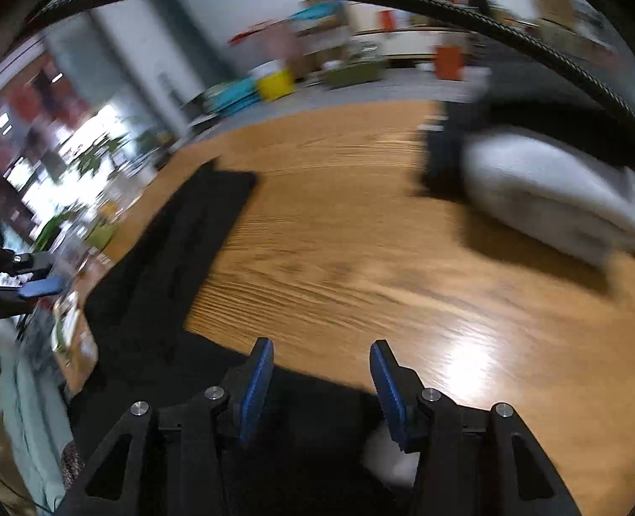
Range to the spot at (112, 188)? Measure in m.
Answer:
around 0.578 m
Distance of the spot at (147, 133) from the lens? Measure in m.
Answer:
around 2.053 m
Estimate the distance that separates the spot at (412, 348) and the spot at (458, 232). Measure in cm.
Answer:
around 11.8 cm
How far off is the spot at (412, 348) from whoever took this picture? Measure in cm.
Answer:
around 17.4 cm
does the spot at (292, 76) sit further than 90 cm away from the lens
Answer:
yep
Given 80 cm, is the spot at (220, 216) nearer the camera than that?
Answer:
yep
